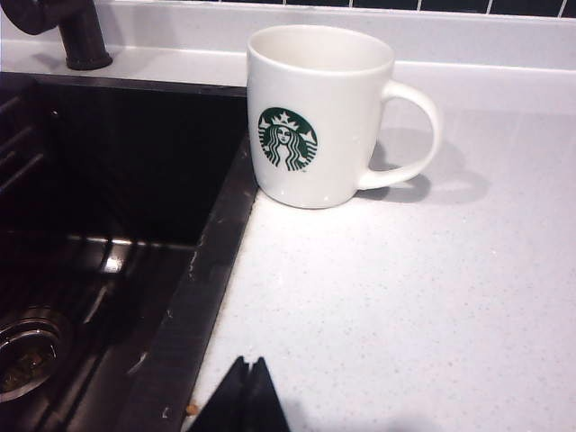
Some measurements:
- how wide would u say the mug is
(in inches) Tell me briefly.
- Approximately 4.4 in.
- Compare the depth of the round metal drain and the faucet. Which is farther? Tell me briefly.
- The round metal drain is farther.
